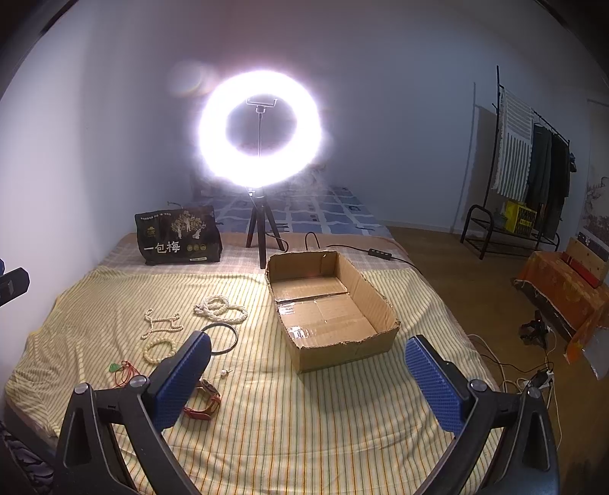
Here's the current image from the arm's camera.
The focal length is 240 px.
Question: Is the cardboard box seen at <337, 320>'s width bigger than 8.4 cm? True or false?
Answer: True.

Question: What depth does the camera see the tripod seen at <261, 212> at (cm)?
Answer: About 57 cm.

Question: How far does the tripod seen at <261, 212> sit from the cardboard box seen at <337, 320> (cm)?
Answer: About 33 cm.

Question: At what distance from the camera does the cardboard box seen at <337, 320> appear (cm)?
Answer: About 42 cm.

